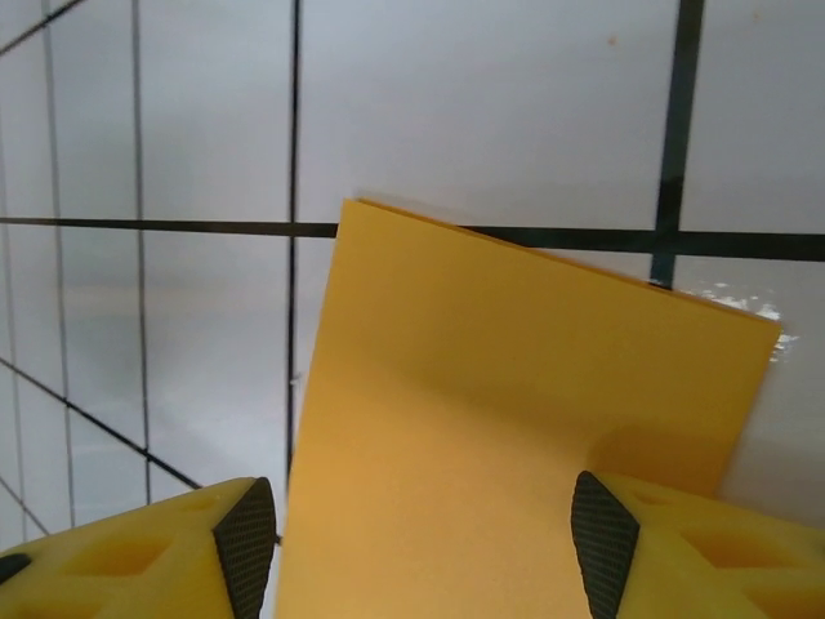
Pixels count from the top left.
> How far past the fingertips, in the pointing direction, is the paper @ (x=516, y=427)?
0.016 m
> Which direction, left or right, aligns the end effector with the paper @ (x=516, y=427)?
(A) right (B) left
A
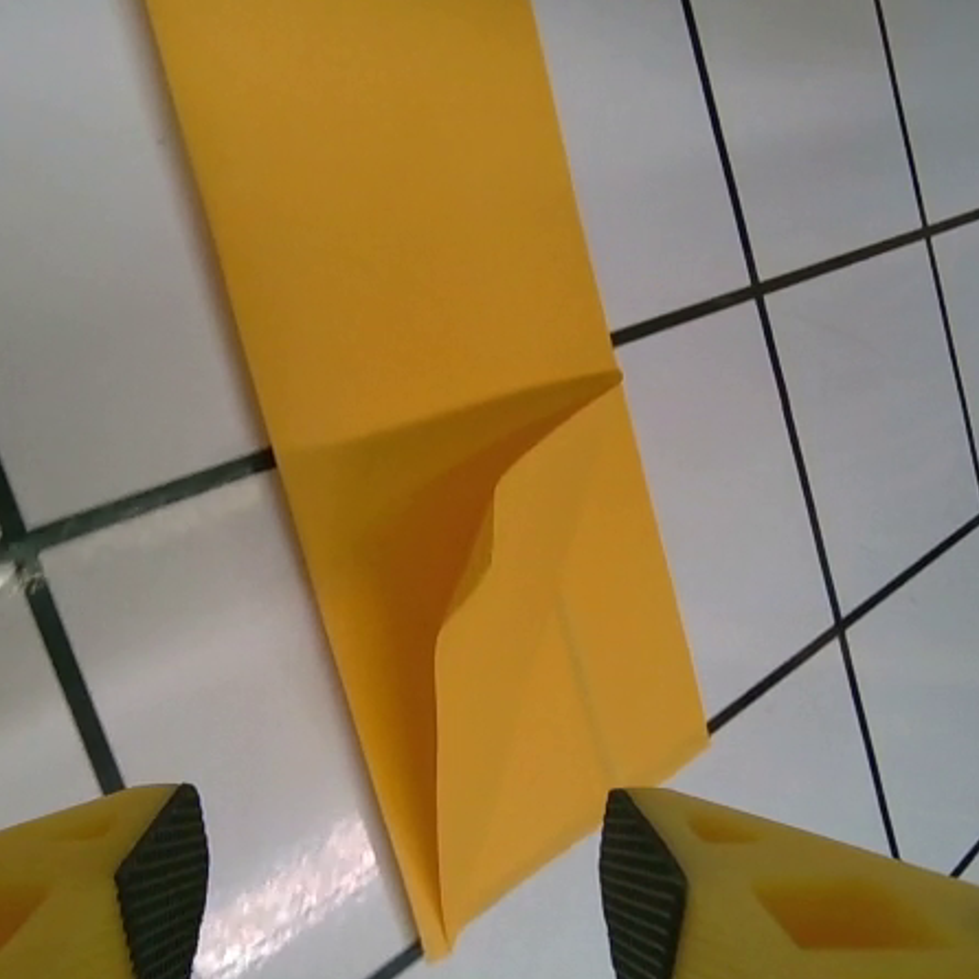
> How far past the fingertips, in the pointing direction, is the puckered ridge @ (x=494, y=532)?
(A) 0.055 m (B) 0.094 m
B
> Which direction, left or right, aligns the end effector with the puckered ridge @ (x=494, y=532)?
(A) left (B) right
B
